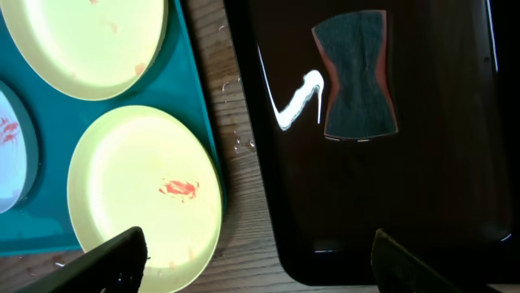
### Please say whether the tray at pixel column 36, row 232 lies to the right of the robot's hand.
No

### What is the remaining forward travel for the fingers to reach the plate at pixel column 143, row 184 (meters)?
0.163 meters

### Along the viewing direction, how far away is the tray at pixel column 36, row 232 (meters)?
0.352 meters

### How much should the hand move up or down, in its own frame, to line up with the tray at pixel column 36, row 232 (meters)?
Down: 0.182 meters

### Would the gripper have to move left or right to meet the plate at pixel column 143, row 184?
Left

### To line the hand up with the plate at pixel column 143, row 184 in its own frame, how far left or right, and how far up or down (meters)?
Left: 0.122 meters / down: 0.082 meters

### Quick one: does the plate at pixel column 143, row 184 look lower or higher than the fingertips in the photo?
Higher

